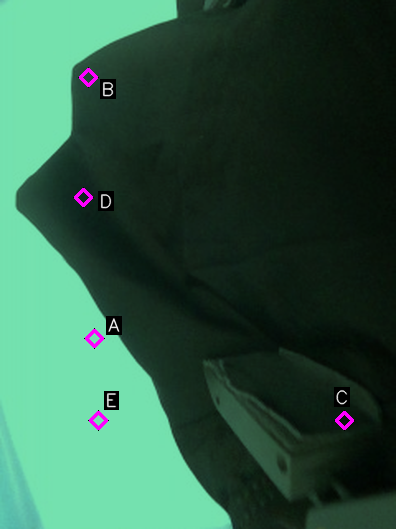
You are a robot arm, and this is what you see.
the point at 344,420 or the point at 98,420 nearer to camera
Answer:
Looks like the point at 344,420.
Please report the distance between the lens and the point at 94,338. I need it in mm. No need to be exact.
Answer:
The point at 94,338 sits about 126 millimetres away.
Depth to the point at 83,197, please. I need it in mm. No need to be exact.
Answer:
The depth is 98 millimetres.
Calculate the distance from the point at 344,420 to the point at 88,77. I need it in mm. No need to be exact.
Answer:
Around 119 millimetres, point to point.
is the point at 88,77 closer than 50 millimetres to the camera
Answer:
No.
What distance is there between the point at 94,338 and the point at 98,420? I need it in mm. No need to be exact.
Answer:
28 millimetres
